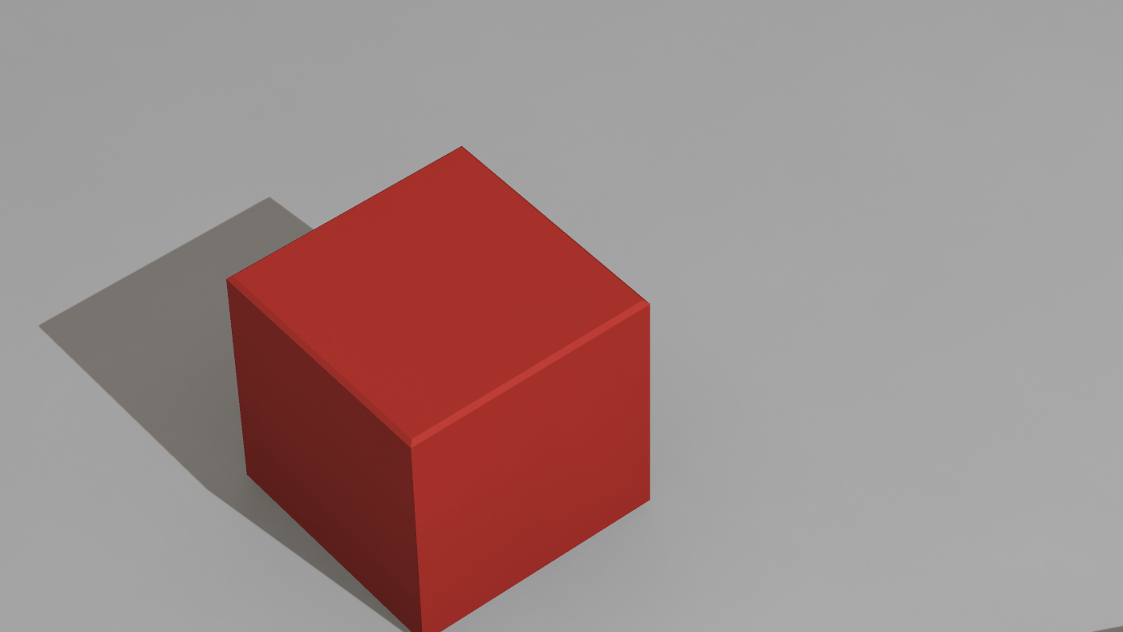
Estimate the camera's range to point (184,200).
78.1 centimetres.
Does point (713,99) appear deeper in the image than the cube at (443,390)? Return a boolean.
True
Which one is less deep in the scene, point (938,42) or point (454,226)?
Point (454,226).
Is point (447,599) in excess of 42 centimetres from the lens? Return a boolean.
True
what is distance between the cube at (443,390) and point (713,99)
14.6 centimetres.
What distance is point (33,452) from the camera at?
73.6 centimetres.
